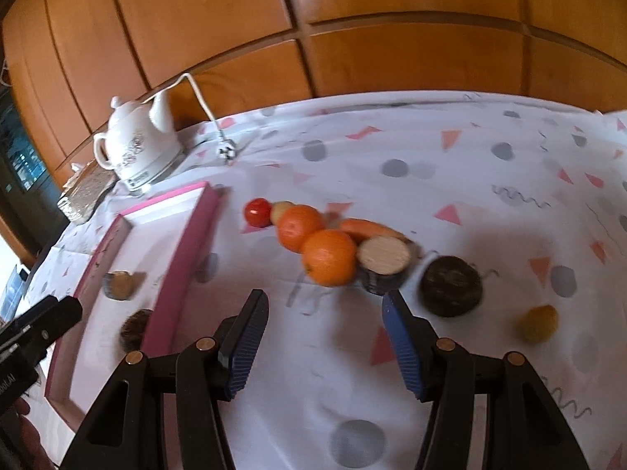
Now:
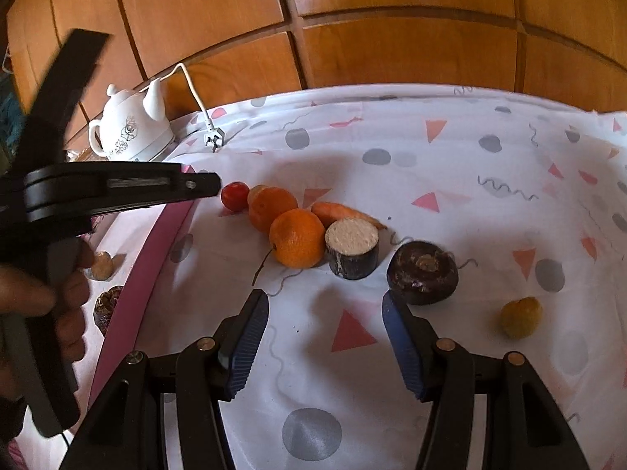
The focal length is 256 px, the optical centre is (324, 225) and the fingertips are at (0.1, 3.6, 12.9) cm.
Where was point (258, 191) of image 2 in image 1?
[282, 208]
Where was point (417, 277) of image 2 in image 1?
[447, 292]
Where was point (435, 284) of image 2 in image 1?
[463, 297]
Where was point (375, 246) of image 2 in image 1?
[407, 264]
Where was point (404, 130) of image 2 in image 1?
[420, 140]
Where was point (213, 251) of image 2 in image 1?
[240, 270]
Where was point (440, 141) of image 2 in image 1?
[455, 150]
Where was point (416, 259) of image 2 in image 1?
[445, 274]
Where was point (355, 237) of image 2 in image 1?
[387, 256]
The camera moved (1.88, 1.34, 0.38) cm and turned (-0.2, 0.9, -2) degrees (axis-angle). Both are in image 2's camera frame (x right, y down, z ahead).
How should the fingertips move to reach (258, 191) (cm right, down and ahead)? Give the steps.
In image 1: (282, 208)
Lens distortion: too large to triangulate
Depth by eye ≈ 20.3 cm
Right of the camera ≈ -5.4 cm
Down from the camera ≈ -2.8 cm
Offset = (right, down, depth) - fingertips = (-5.4, -2.8, 20.3) - (0.1, 3.6, 12.9) = (-5.5, -6.4, 7.4) cm
Between the fingers? no
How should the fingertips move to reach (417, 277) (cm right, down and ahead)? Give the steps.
In image 1: (447, 292)
Lens distortion: too large to triangulate
Depth by eye ≈ 13.5 cm
Right of the camera ≈ 5.3 cm
Down from the camera ≈ 2.9 cm
Offset = (right, down, depth) - fingertips = (5.3, 2.9, 13.5) - (0.1, 3.6, 12.9) = (5.2, -0.7, 0.6) cm
Between the fingers? no
